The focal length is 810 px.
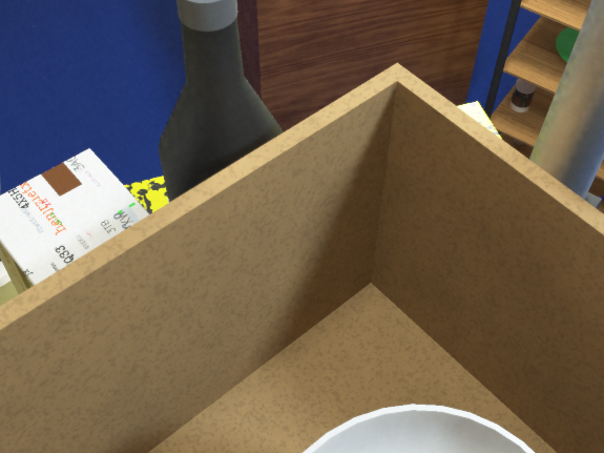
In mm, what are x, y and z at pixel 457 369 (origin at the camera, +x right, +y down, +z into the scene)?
(117, 107, 606)

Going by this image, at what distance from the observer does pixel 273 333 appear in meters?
0.586

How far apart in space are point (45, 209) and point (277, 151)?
13.0 centimetres

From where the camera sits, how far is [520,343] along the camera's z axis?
0.528 meters

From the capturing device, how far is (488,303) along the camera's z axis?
1.745 ft

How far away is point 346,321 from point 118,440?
0.196 meters

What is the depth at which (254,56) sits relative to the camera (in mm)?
1788

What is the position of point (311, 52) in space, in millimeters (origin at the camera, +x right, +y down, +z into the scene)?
(21, -381, 1777)

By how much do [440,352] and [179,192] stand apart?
0.816 ft

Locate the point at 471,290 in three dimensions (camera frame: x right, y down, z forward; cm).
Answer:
(11.3, 4.3, 54.1)

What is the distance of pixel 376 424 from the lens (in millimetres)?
438

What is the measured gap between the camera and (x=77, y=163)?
0.468 meters

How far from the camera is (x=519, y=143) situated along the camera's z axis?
201.0 cm

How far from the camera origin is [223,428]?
1.896 ft

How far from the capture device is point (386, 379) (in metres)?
0.601

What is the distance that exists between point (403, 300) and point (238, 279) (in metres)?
0.172
